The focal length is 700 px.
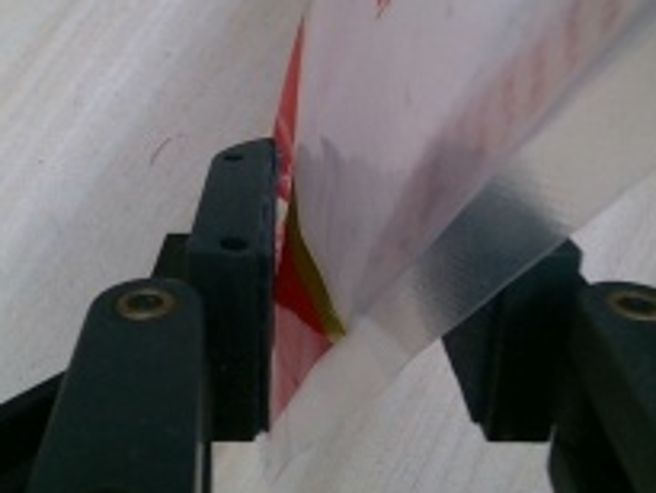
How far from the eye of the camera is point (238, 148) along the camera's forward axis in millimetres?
118

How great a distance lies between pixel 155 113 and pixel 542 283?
0.418 ft

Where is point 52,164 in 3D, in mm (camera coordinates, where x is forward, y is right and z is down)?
(174, -70, -21)

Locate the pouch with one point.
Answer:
[526, 24]

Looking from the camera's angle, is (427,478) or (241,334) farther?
(427,478)

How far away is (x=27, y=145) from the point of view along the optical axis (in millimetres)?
174

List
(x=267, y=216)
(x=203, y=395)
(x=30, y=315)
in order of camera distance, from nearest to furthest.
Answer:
(x=203, y=395) → (x=267, y=216) → (x=30, y=315)

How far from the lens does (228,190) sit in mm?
98

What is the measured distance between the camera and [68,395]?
0.06 meters

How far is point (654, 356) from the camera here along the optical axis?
0.230 feet

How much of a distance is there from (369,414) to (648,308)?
0.317 feet

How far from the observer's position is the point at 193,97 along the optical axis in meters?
0.18

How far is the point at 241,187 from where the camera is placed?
0.326 feet

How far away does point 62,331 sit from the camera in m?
0.16

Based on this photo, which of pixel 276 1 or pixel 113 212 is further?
pixel 276 1

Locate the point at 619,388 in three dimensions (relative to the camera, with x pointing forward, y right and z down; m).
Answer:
(0.068, 0.028, 0.013)

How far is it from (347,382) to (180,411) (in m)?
0.04

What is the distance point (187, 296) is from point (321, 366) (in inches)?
1.18
